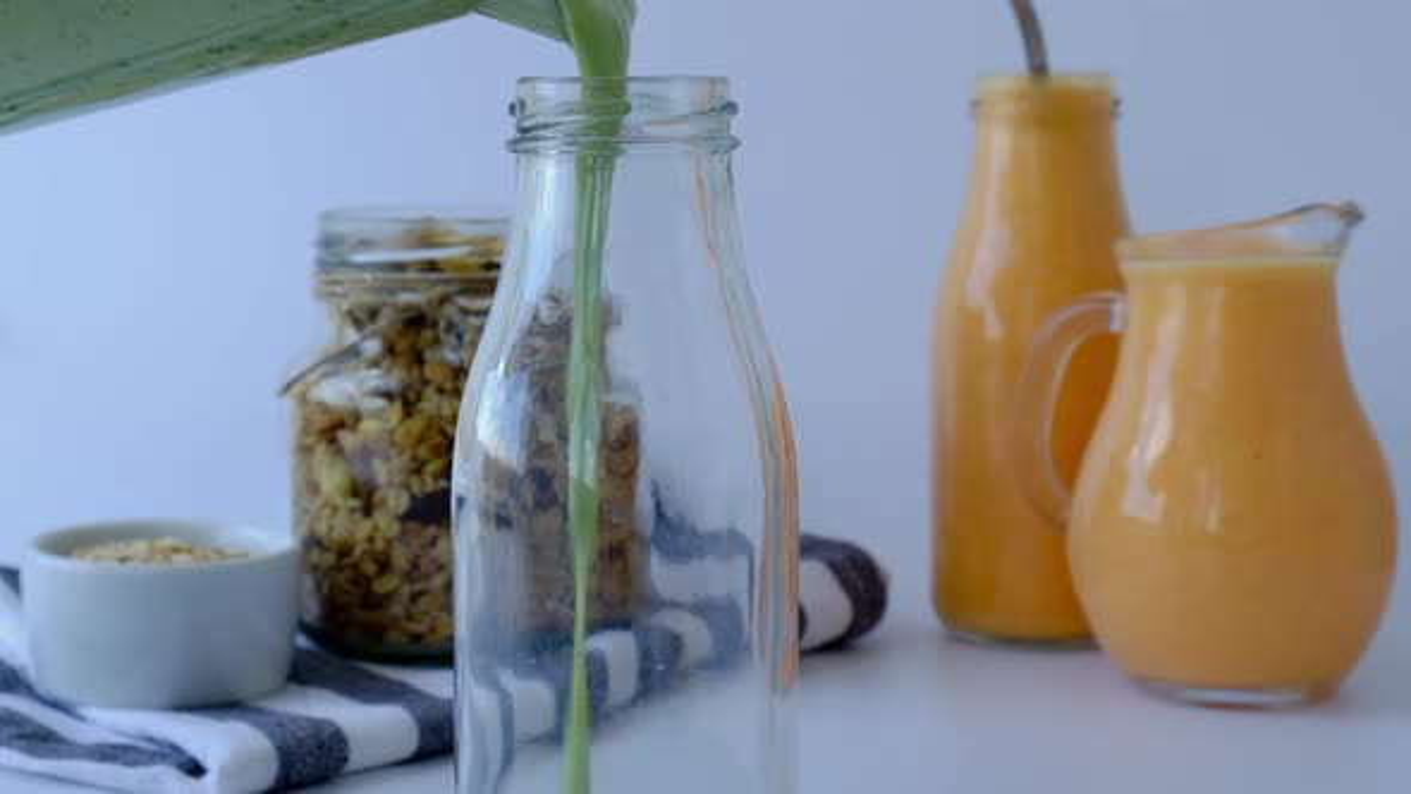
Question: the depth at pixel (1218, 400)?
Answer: 958 mm

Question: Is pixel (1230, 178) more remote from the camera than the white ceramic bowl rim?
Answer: yes

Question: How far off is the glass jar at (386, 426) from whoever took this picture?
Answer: 974 mm

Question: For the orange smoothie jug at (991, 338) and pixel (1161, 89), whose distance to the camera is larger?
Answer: pixel (1161, 89)

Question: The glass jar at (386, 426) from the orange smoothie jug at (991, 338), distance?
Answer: 213 mm

